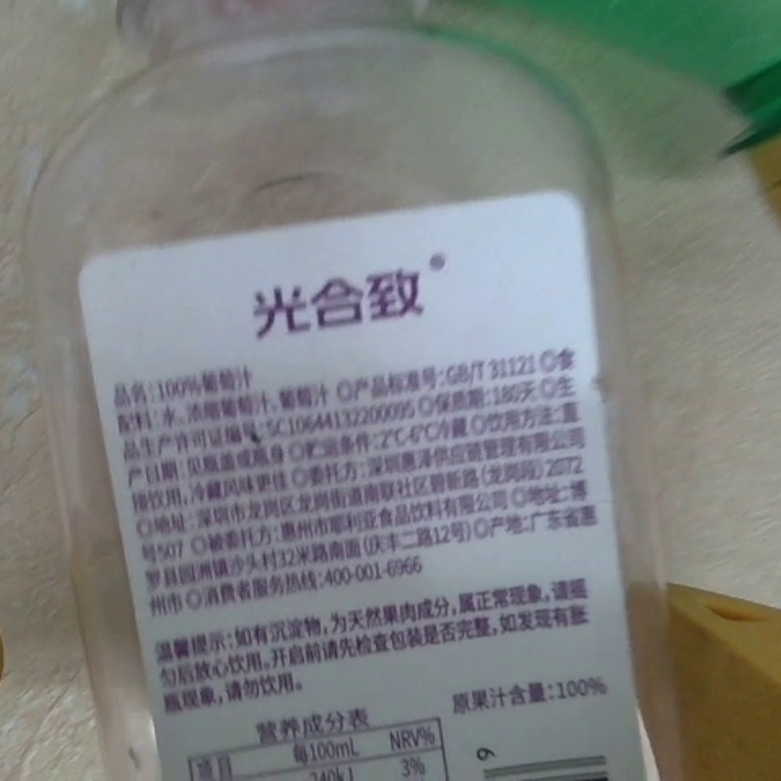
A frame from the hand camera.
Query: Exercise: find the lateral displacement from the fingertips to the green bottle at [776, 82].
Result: Right 5.3 cm
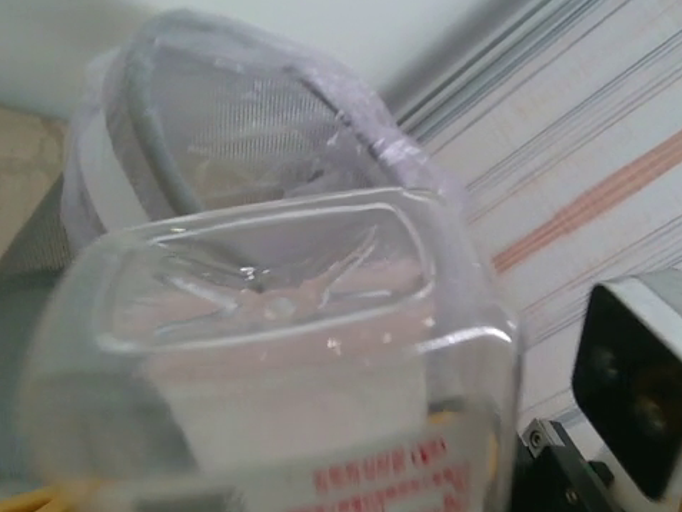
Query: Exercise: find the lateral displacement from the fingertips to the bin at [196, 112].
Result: Left 14.0 cm
